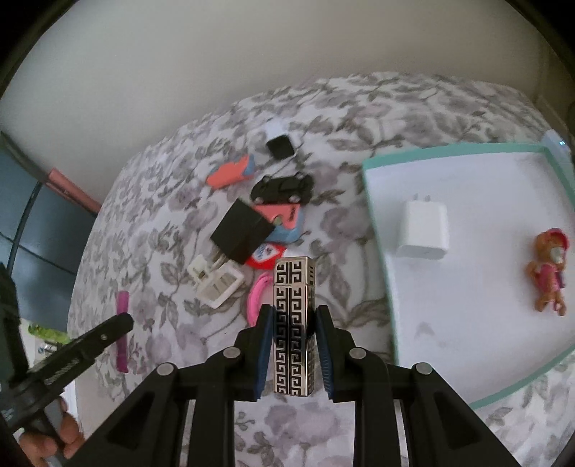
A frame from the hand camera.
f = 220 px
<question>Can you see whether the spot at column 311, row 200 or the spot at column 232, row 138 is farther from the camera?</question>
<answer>the spot at column 232, row 138</answer>
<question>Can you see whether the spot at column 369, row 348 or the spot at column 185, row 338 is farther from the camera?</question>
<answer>the spot at column 185, row 338</answer>
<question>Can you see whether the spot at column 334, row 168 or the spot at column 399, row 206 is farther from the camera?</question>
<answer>the spot at column 334, row 168</answer>
